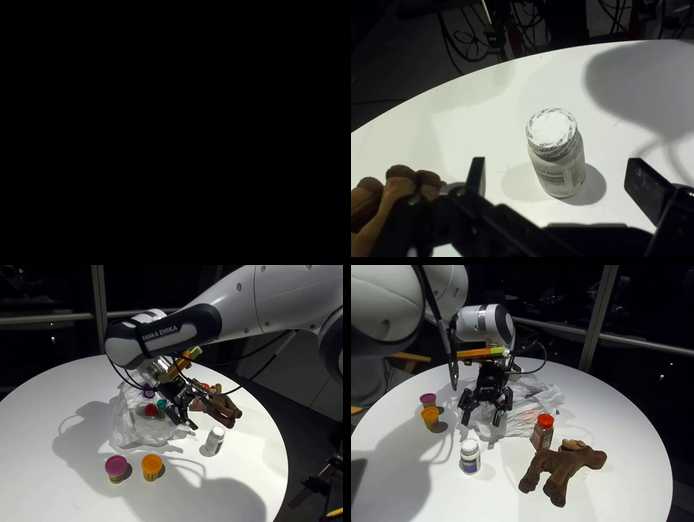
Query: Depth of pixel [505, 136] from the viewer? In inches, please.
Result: approximately 12.8 inches
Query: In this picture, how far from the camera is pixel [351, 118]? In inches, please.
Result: approximately 64.7 inches
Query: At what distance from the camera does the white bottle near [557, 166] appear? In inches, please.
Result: approximately 8.2 inches
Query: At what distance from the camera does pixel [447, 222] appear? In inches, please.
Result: approximately 4.3 inches
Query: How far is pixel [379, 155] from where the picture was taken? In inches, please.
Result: approximately 14.2 inches
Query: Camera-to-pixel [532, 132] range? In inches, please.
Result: approximately 8.1 inches
